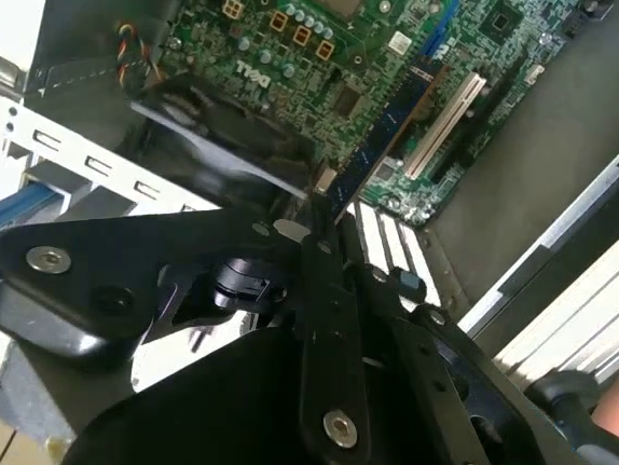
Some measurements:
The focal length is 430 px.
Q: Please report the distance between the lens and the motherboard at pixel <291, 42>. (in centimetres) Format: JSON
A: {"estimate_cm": 30}
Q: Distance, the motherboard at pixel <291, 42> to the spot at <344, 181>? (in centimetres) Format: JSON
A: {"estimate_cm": 19}
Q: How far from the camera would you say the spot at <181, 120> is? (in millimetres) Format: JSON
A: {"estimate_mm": 197}
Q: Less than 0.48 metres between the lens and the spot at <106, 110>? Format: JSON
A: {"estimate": true}
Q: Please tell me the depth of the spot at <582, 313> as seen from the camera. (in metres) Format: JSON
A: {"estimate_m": 0.42}
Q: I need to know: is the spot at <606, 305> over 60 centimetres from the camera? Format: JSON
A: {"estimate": false}
